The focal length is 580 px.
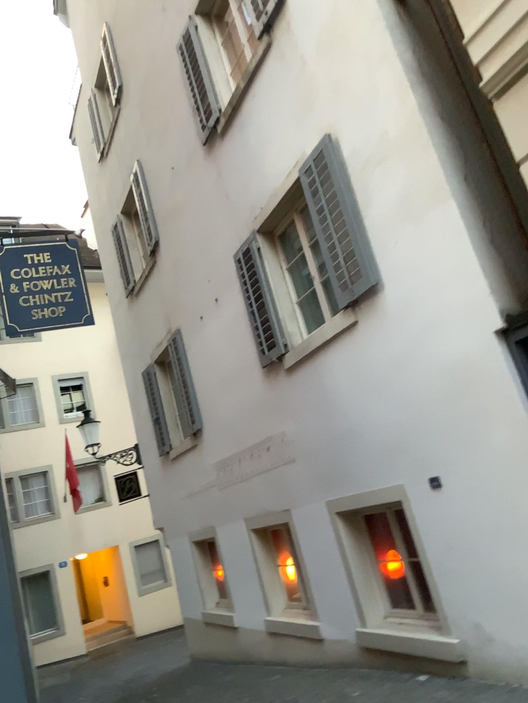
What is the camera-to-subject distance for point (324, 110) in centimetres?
492

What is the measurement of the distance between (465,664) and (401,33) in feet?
15.3

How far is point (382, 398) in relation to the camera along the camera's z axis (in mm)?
4695

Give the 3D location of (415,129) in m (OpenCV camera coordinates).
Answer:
(1.07, -1.51, 4.10)

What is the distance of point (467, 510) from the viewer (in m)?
4.05

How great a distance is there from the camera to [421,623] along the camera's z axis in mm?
4727

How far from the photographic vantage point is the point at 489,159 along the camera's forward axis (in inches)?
161

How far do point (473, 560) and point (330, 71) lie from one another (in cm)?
394

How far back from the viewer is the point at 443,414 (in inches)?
164

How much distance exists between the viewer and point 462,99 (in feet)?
14.2

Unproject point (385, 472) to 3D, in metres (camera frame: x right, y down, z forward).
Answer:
(1.00, 1.05, 4.78)

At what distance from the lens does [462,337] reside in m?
3.94

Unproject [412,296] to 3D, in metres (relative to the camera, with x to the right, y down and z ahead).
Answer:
(1.10, -0.35, 4.30)

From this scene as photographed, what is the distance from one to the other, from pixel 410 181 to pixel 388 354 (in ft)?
4.32

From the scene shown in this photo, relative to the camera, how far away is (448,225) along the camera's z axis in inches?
155

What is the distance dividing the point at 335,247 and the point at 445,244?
1.17 meters
